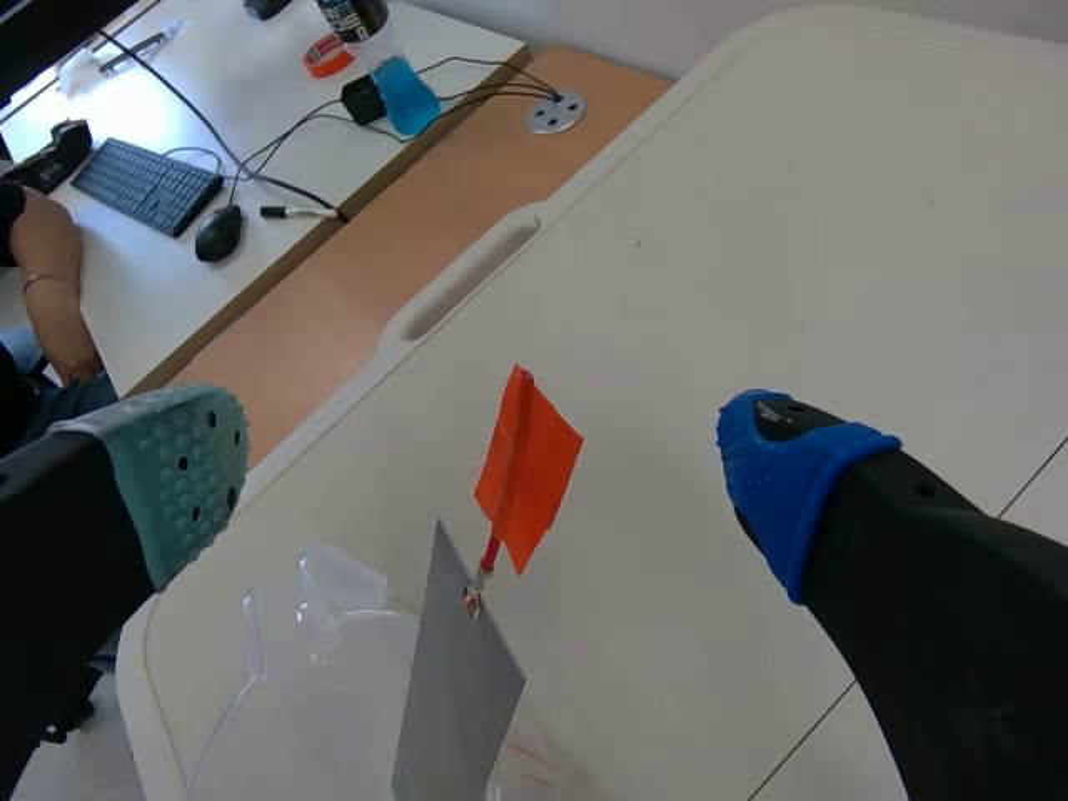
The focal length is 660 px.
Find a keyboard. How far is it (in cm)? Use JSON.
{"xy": [157, 191], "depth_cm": 100.1}
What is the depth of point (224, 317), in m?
0.815
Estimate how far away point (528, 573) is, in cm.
27.5
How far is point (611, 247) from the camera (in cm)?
34.9
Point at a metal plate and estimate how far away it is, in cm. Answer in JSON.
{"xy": [551, 117], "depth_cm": 79.1}
